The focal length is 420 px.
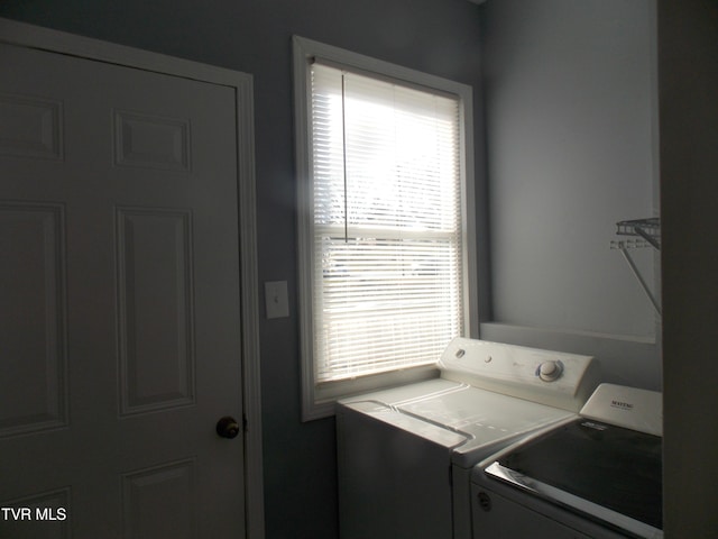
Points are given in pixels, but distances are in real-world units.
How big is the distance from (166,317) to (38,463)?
20.8 inches

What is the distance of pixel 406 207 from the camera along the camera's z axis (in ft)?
6.79

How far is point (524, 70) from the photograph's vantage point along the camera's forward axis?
2186mm

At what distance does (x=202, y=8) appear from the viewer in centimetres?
153

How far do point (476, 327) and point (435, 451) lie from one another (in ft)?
3.54

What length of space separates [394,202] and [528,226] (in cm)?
73

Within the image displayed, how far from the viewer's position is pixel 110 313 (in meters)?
1.34

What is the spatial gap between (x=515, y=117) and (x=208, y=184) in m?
1.62

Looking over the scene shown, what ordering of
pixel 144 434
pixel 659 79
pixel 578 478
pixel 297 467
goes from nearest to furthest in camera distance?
pixel 659 79, pixel 578 478, pixel 144 434, pixel 297 467

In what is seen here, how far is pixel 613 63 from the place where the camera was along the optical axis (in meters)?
1.84

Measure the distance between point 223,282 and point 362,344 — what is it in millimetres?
701

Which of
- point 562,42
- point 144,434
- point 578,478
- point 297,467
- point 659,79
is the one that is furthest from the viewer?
point 562,42

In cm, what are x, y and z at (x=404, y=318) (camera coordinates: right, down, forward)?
(22, 24, 206)

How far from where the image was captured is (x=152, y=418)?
4.58ft

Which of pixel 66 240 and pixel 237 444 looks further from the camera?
pixel 237 444

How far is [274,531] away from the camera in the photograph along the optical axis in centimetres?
164

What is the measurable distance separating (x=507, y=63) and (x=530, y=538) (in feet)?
7.13

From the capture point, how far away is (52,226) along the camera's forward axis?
126 centimetres

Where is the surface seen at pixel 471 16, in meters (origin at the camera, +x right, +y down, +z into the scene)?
(0.63, -1.40, 2.35)

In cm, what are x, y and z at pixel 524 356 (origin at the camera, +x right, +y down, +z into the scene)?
(71, 37, 181)

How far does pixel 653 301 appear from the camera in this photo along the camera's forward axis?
167cm

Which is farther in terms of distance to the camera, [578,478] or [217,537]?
[217,537]

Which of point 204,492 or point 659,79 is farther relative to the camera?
point 204,492
